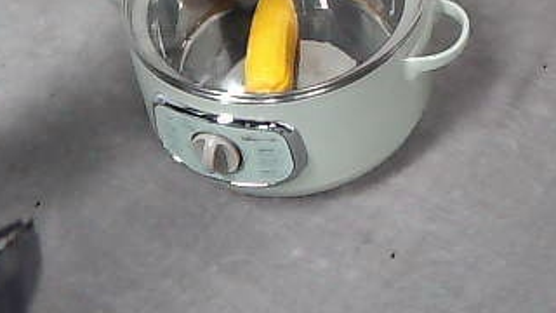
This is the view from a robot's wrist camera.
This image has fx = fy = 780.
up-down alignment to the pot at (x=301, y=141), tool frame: down: 16.0 centimetres
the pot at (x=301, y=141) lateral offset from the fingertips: left: 1.6 centimetres
